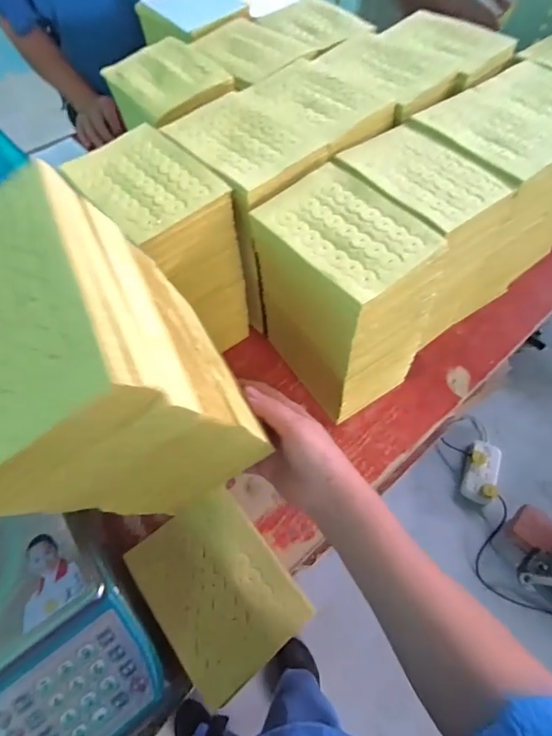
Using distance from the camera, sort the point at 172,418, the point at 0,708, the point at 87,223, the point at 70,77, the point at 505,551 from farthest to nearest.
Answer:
the point at 505,551
the point at 70,77
the point at 0,708
the point at 87,223
the point at 172,418

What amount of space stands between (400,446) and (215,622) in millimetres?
285

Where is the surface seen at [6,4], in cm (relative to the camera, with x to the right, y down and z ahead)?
(-50.3, -68.0, 78.0)

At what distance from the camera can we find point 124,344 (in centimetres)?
20.3

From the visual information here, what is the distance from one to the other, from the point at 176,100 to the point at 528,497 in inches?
56.28

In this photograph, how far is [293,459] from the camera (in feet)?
1.193

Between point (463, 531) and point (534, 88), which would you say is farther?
point (463, 531)

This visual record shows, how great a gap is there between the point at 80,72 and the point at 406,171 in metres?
0.779

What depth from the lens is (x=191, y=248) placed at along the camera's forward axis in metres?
0.439

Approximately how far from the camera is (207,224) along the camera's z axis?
1.395 feet

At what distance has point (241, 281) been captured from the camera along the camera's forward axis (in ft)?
1.694

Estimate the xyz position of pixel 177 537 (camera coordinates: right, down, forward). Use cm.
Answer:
(-10.1, 17.5, 42.9)

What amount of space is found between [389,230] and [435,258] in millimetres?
51

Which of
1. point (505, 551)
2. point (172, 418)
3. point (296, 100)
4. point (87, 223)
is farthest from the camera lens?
point (505, 551)

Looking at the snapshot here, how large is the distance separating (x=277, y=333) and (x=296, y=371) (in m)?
0.058

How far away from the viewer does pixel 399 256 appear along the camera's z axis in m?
0.382

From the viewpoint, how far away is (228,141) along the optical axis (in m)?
0.466

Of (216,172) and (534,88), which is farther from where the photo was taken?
(534,88)

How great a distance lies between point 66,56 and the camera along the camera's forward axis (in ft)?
2.793

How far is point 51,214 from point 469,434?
59.91 inches

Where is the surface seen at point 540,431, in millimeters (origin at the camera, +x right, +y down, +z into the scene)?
(922, 221, 1458)

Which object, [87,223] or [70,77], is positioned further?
[70,77]

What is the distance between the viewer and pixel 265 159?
44.6 centimetres
